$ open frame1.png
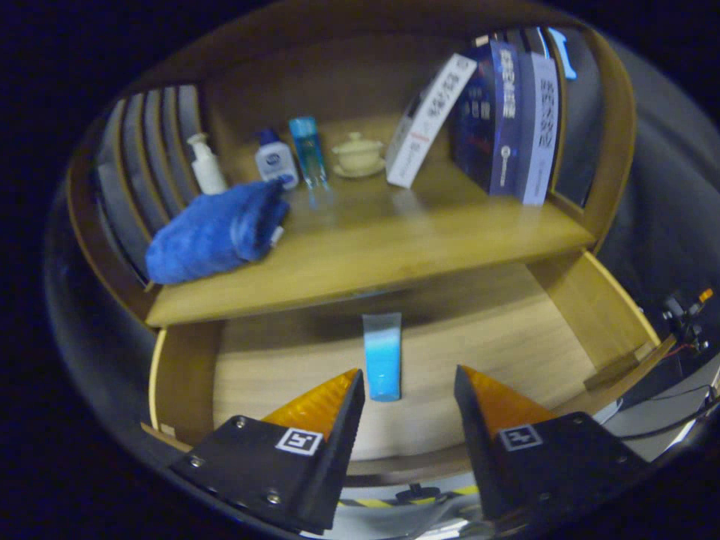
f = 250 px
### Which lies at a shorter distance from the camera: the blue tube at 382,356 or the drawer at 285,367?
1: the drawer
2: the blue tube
2

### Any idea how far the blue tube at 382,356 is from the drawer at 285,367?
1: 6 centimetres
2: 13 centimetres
2

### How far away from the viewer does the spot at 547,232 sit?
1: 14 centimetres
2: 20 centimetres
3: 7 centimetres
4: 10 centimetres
2

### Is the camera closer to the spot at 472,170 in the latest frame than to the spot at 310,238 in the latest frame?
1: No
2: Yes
1

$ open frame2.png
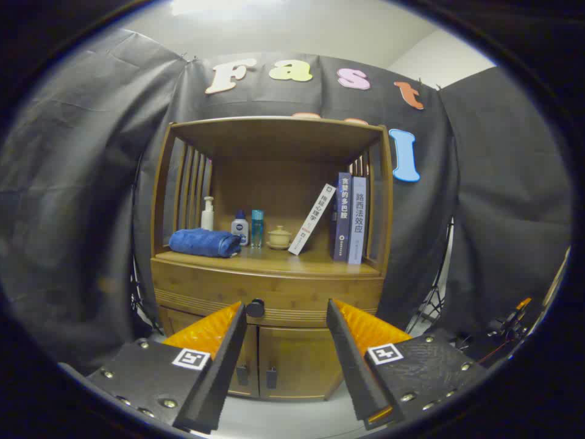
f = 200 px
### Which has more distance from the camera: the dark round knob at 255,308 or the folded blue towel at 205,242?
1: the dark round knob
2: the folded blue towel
2

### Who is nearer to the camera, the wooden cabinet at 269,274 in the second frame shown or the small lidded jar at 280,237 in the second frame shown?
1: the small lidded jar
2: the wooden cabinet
2

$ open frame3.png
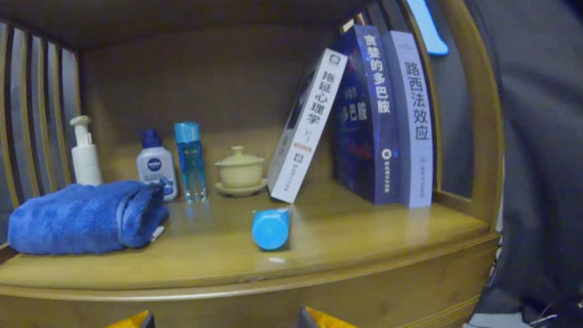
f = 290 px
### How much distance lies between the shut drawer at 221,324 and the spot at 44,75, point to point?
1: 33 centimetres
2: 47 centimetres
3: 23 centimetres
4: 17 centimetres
2

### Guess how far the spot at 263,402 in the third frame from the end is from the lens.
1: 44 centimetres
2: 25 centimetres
2

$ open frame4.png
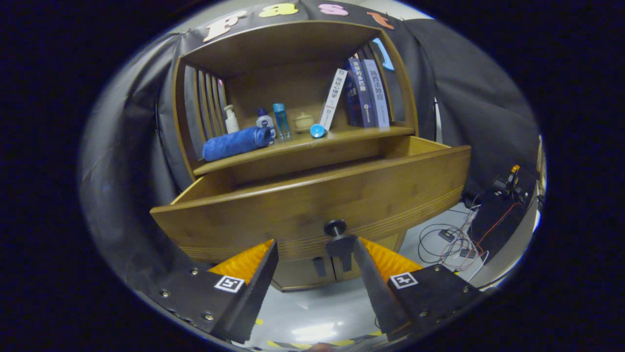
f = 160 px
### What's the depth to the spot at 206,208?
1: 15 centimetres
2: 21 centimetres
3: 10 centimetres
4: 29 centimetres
1

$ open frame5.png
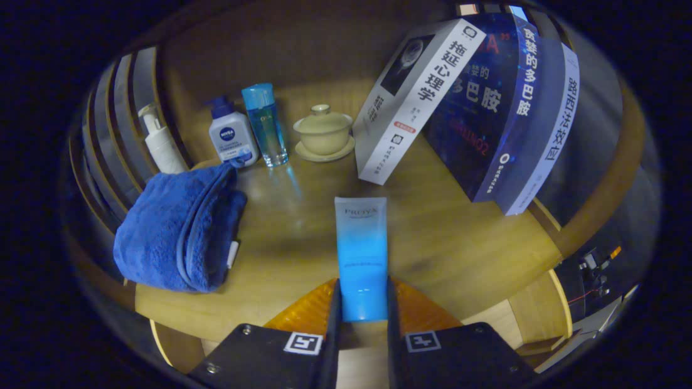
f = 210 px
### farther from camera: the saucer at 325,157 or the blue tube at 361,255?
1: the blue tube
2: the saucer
2

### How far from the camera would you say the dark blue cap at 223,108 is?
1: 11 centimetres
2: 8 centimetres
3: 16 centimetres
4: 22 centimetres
4

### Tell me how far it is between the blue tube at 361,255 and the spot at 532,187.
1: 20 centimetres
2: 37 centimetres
1

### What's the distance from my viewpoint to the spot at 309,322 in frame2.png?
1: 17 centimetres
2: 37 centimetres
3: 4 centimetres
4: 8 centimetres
2

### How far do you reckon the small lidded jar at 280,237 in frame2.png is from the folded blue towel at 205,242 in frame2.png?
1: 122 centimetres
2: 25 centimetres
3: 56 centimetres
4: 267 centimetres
2

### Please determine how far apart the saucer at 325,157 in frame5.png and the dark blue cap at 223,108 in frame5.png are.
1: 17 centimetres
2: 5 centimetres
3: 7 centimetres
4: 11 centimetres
1

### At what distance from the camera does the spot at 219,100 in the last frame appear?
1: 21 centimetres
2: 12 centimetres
1

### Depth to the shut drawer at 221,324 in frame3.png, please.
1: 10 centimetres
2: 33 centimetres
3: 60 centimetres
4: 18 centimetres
4

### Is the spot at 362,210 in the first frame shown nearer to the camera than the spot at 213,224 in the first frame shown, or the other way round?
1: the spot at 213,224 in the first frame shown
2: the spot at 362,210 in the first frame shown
1

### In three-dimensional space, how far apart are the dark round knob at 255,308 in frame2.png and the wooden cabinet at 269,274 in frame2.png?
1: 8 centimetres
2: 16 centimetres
1

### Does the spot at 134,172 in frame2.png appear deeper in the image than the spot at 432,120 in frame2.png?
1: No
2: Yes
1

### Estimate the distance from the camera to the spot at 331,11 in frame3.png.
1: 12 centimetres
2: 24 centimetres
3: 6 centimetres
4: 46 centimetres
4

